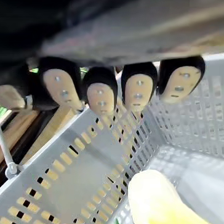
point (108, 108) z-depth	4 inches
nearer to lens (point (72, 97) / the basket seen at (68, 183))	Point (72, 97)
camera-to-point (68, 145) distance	9 inches
